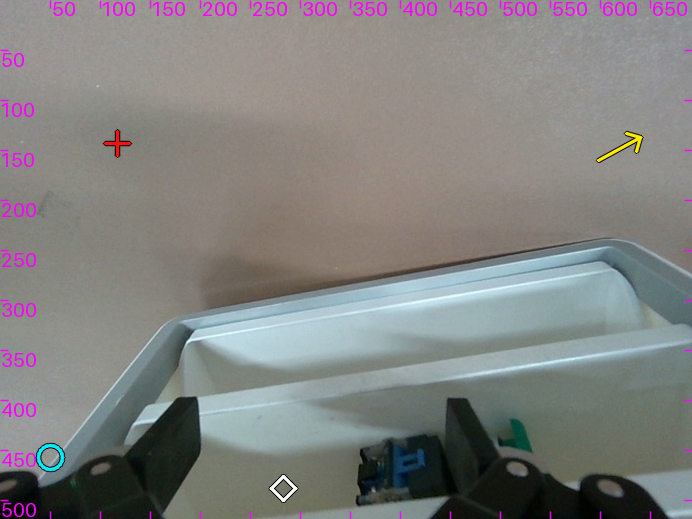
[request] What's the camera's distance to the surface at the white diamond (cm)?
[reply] The depth is 21.2 centimetres.
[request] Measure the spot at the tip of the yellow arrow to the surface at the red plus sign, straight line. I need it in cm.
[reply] About 28.8 centimetres, straight-line.
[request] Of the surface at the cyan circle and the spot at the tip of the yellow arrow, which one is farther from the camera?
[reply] The surface at the cyan circle lies farther out.
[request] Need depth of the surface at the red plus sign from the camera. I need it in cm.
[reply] About 23.9 centimetres from the camera.
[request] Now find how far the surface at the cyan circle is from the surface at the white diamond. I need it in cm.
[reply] ~26.5 centimetres
